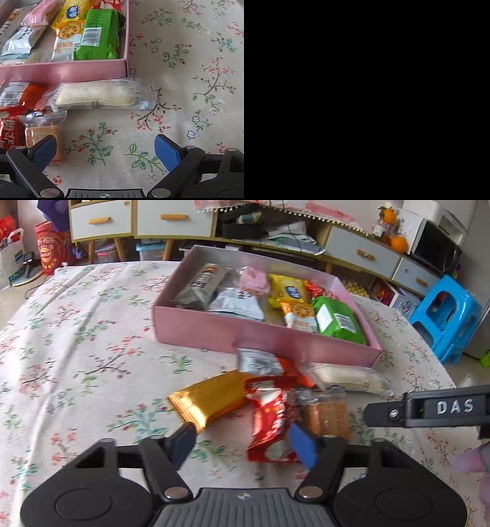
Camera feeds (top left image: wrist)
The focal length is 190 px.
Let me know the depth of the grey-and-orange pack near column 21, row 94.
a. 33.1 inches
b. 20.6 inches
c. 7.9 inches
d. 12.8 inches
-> c. 7.9 inches
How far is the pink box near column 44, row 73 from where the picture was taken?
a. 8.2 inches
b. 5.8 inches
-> a. 8.2 inches
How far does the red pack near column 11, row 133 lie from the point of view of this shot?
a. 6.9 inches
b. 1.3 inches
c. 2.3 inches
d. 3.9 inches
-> a. 6.9 inches
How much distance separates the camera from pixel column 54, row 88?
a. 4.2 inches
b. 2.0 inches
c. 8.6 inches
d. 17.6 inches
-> c. 8.6 inches
